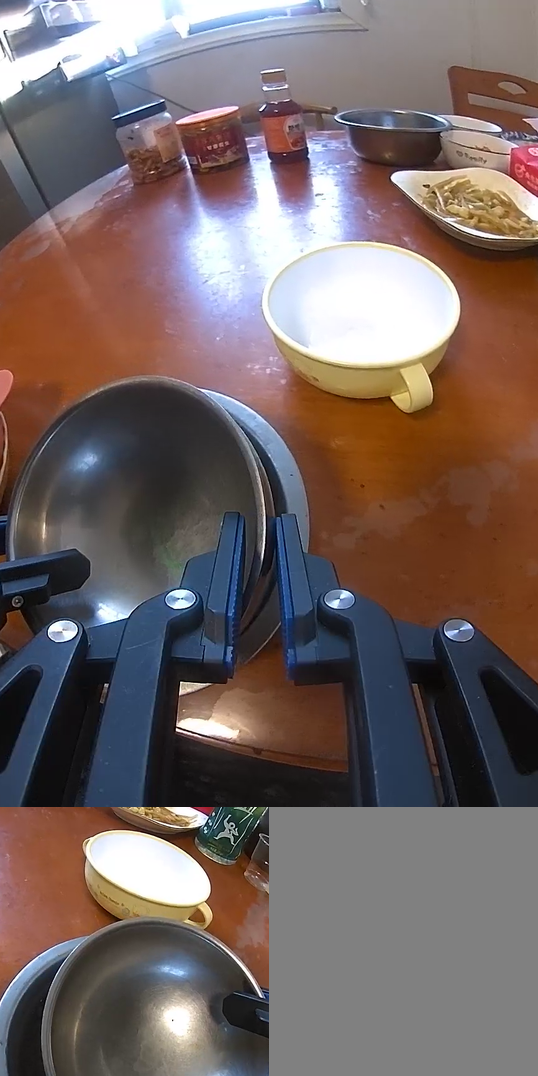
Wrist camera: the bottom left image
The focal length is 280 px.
Which would the camera see as farther away: the surface at 228,1004 or the wider grey steel bowl located at 17,1036? Answer: the surface at 228,1004
the depth at the yellow handled bowl located at 142,875 (centimeters)? Answer: 27.7 cm
Is it the case that the shiny steel bowl located at 156,1036 is closer to the camera than the surface at 230,843? Answer: yes
Depth of the surface at 233,827 from the viewer (centimeters)? Answer: 36.0 cm
Checking: how far is the surface at 31,935 from my camera right now (centimeters)? Answer: 21.0 cm
Is it the surface at 140,834 or the surface at 249,886 that's farther from the camera? Answer: the surface at 249,886
Could you estimate how far the surface at 164,1058 is from the camera (centimeters)? Answer: 13.8 cm
